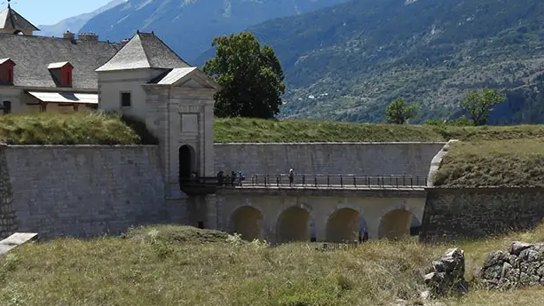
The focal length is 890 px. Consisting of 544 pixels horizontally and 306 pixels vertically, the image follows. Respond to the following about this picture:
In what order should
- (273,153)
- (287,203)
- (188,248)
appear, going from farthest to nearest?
(273,153), (287,203), (188,248)

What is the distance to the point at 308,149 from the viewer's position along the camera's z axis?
51.7 metres

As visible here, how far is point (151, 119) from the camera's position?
41.5 m

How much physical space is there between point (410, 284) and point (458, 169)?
57.9 feet

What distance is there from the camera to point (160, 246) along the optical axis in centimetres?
2352

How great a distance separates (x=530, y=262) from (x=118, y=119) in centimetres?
2377

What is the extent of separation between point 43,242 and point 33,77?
66.7ft

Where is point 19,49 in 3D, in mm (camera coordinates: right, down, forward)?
(-13928, -5717, 47821)

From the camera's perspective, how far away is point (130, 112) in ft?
139

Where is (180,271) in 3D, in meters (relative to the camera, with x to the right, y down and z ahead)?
(-2.16, 2.79, 20.94)

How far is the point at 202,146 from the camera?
142ft

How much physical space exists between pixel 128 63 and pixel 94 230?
9.68m

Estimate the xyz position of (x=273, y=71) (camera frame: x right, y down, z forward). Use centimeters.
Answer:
(13, -644, 6979)

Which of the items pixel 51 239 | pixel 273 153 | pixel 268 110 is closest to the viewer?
pixel 51 239

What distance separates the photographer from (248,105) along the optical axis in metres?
67.6

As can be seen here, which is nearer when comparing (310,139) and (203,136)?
(203,136)

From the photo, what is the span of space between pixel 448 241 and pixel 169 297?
17965 mm

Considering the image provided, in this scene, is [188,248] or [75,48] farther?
[75,48]

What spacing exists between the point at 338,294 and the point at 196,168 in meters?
25.6

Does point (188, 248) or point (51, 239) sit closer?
point (188, 248)

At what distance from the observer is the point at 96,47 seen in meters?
52.6

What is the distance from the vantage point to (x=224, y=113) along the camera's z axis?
66.7 meters

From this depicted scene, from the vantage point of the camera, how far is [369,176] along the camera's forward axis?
2060 inches
